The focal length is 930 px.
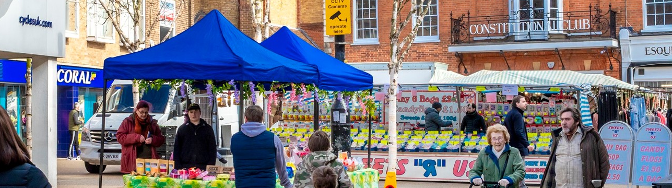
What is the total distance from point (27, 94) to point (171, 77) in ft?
33.0

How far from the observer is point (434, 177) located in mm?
17453

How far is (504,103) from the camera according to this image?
21563 mm

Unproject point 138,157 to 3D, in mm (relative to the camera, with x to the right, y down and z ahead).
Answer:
(-2471, 801, 11444)

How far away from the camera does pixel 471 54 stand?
98.3 feet

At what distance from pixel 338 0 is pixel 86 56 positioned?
12049 mm

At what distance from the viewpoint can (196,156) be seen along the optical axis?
34.6 ft

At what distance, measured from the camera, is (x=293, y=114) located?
67.4 feet

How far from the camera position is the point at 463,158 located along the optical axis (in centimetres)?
1715

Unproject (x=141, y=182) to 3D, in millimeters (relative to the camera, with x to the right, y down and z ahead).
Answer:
(-2106, 960, 9909)

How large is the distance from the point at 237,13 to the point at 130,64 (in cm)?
2131

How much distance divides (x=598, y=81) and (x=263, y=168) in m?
14.9

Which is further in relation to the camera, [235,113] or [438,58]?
[438,58]

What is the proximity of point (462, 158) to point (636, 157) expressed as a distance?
3008mm

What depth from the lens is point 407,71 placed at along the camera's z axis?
29.7 m

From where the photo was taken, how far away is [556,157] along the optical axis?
332 inches

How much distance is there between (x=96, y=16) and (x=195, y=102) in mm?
5979

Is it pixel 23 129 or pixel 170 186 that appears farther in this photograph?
pixel 23 129

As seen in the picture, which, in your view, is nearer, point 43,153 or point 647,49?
point 43,153

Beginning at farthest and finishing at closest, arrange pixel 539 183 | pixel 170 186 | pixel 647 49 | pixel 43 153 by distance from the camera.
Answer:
pixel 647 49 → pixel 539 183 → pixel 43 153 → pixel 170 186

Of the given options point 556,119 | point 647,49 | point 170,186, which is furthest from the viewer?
point 647,49

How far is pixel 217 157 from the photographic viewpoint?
46.0 feet

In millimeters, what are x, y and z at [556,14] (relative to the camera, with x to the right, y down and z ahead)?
(6778, -2453, 29216)
